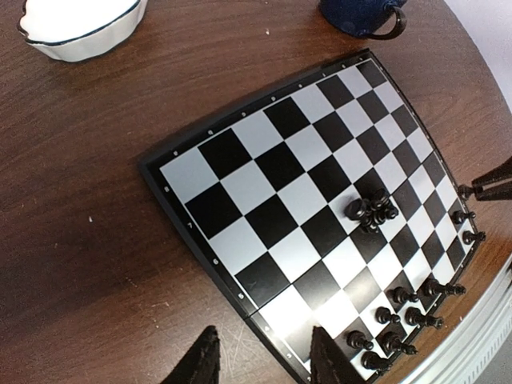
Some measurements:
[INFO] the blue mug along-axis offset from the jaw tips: 25 centimeters
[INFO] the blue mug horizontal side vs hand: Right
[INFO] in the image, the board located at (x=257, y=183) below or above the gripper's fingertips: Above
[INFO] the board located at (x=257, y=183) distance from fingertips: 13 centimeters
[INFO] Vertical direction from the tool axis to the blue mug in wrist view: Up
